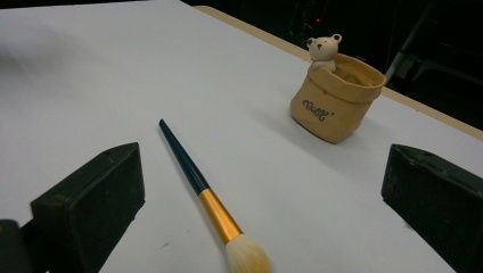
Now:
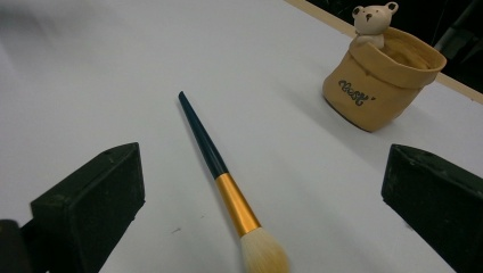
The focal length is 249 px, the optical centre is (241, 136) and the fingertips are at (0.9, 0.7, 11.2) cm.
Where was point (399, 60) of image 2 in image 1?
[349, 80]
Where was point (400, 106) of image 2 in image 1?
[356, 119]
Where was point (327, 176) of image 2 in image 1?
[301, 186]
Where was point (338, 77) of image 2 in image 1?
[302, 98]
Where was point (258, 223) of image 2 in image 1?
[240, 231]
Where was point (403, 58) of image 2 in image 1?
[354, 78]
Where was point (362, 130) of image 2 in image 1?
[327, 142]
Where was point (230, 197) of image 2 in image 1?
[213, 209]
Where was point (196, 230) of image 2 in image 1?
[183, 243]
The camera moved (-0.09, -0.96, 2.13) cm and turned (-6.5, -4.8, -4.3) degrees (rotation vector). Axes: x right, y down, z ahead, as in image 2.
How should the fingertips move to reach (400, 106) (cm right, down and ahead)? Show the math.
In image 1: (356, 119)
Lens distortion: small
Corrected for the turn = (356, 119) rotated by (6.5, 4.8, 4.3) degrees = (386, 99)
Parallax in x = 386 − 400 = -14 px
Pixels from centre = 386 − 241 = 145 px
Depth = (focal length × move right − pixels from centre × move ahead) ÷ parallax = (249 × (-0.09) − 145 × 2.13) ÷ (-14) = (-22.41 − 308.85) ÷ (-14) = -331.26 ÷ (-14) = 23.7 cm
Right of the camera ≈ 15.4 cm
Down from the camera ≈ -2.9 cm
Offset = (right, down, depth) − fingertips = (15.4, -2.9, 23.7) − (0.9, 0.7, 11.2) = (14.5, -3.6, 12.5) cm
Is that point where the fingertips would close? no
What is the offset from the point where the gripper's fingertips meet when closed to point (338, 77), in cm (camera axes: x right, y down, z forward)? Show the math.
In image 1: (302, 98)
Lens distortion: small
Corrected for the turn = (302, 98) rotated by (6.5, 4.8, 4.3) degrees = (330, 73)
Parallax in x = 330 − 338 = -8 px, too small to triangulate
Depth by eye ≈ 24.9 cm
Right of the camera ≈ 9.9 cm
Down from the camera ≈ -5.9 cm
Offset = (right, down, depth) − fingertips = (9.9, -5.9, 24.9) − (0.9, 0.7, 11.2) = (9.0, -6.6, 13.7) cm
Is that point where the fingertips would close? no
